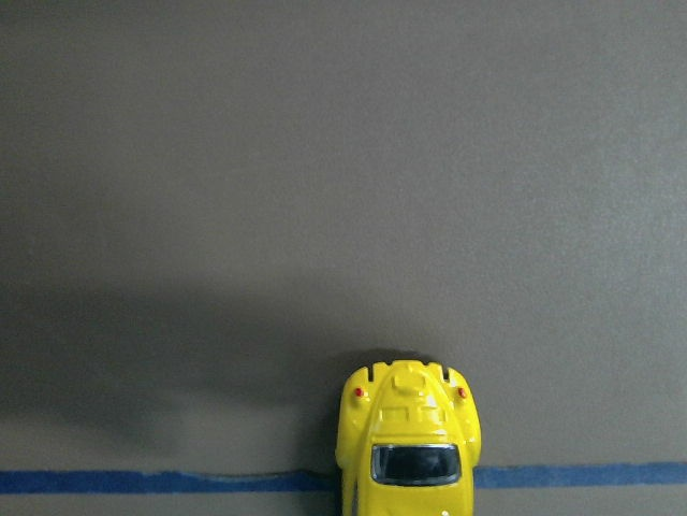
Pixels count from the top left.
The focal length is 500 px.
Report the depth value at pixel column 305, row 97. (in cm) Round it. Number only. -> 15
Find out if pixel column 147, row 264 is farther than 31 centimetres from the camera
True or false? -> false
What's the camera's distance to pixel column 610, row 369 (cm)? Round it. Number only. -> 18
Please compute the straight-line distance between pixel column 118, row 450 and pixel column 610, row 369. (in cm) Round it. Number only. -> 18
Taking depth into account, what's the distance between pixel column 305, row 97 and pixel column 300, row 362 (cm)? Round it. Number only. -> 9
